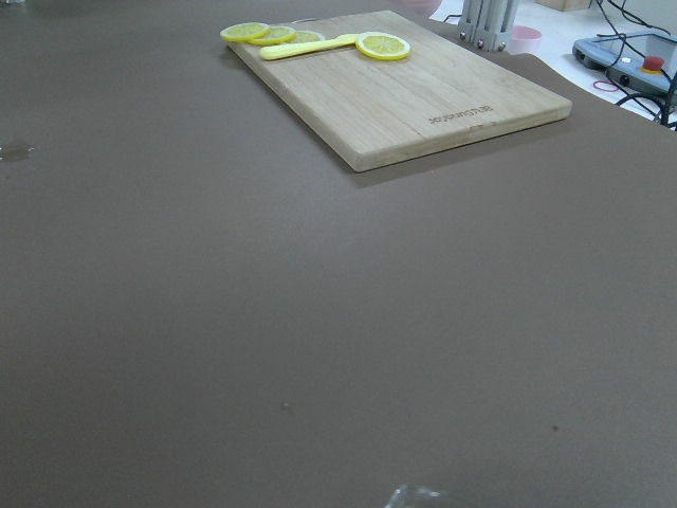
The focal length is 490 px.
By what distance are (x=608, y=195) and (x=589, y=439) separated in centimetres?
22.3

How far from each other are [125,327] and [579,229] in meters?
0.301

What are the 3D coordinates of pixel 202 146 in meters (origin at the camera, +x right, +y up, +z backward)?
(-0.116, 0.090, -0.413)

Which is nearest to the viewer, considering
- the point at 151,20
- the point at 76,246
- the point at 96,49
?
the point at 76,246

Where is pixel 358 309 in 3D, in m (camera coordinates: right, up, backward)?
(0.010, -0.033, -0.280)

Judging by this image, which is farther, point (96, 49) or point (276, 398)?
point (96, 49)

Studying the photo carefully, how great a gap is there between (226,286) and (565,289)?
8.04 inches

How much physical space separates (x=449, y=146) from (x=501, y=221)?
3.95 inches

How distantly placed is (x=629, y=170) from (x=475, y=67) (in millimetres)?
202

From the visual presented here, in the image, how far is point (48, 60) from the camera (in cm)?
54.5

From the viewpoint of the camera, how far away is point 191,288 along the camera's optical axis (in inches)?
11.30

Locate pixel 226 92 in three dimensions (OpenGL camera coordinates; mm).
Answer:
(-115, 162, -497)

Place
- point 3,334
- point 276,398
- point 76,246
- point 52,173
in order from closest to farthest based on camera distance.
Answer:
point 276,398 < point 3,334 < point 76,246 < point 52,173

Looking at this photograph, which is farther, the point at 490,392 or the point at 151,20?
the point at 151,20

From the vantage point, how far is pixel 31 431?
21.7 cm

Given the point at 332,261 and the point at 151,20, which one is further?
the point at 151,20

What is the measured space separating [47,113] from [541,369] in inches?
18.14

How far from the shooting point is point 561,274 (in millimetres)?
308

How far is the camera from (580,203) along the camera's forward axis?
36.8 centimetres

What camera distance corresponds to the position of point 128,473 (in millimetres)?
204

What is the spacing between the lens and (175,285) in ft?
0.947

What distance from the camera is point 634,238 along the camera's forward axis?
33.8 centimetres

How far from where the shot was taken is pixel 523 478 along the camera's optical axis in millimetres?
209
